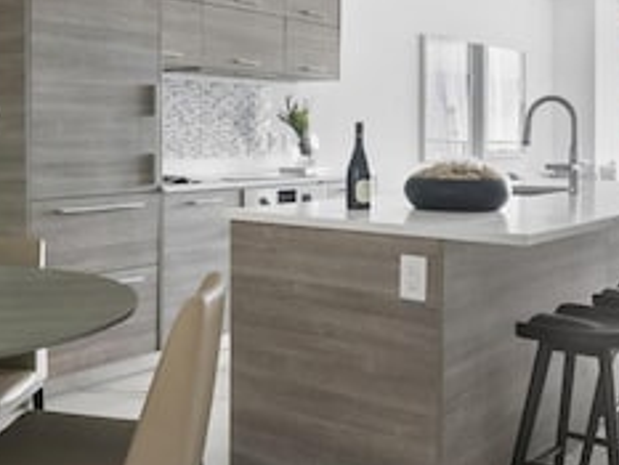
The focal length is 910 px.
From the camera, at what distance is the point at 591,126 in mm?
9145

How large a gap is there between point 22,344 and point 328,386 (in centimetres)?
136

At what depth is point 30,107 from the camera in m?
3.73

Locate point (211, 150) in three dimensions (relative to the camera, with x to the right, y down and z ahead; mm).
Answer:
(-603, -506, 5445)

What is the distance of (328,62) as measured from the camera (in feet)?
18.7

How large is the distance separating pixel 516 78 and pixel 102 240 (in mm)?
5563

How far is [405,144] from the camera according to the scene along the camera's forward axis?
7073 millimetres

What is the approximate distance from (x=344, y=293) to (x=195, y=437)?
3.16 feet

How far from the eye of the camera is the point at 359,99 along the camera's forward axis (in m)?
6.58

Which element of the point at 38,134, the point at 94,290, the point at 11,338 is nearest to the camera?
the point at 11,338

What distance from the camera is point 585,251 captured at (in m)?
3.55

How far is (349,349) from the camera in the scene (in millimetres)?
2761

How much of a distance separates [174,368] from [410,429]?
1.09 metres

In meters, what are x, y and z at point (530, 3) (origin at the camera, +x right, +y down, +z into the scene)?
(2.16, -2.27, 9.00)

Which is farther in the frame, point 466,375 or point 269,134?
point 269,134

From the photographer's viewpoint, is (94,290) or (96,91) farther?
(96,91)

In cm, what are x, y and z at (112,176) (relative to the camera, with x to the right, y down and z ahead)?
(-92, -26, 415)

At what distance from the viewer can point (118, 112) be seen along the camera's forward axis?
415 centimetres

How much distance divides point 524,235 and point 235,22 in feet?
9.60

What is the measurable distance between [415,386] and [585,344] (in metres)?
0.48

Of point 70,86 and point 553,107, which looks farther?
point 553,107

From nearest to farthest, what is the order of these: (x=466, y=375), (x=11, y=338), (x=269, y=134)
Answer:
(x=11, y=338) → (x=466, y=375) → (x=269, y=134)

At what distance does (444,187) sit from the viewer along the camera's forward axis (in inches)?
114
